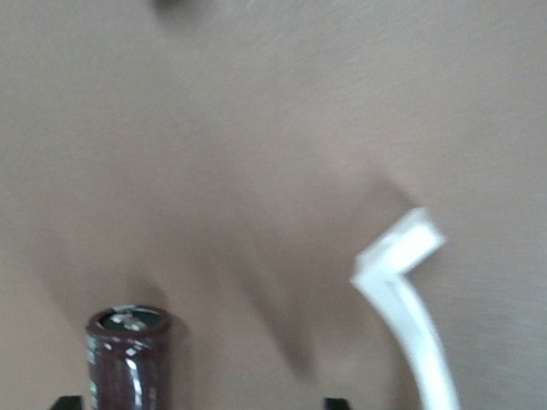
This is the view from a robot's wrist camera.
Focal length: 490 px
### camera to the dark brown capacitor at (129,399) distance pls
A. 25.8cm
B. 15.7cm
B.

### I want to know how far the spot at (517,71) is from the camera.
A. 25.7cm
B. 14.8cm
C. 44.6cm
D. 8.6cm
B.

### The spot at (154,213) and the dark brown capacitor at (129,399): distance?
A. 6.6cm
B. 1.1cm
C. 2.0cm
D. 3.6cm
A.

### Depth reading at the spot at (492,238)?
A. 7.9cm
B. 15.5cm
B.

### Is the spot at (177,386) out past 8cm from the camera?
A. Yes
B. No
A.

### In three-dimensional space, how far apart are the spot at (492,238) and the spot at (465,226)?
0.9cm

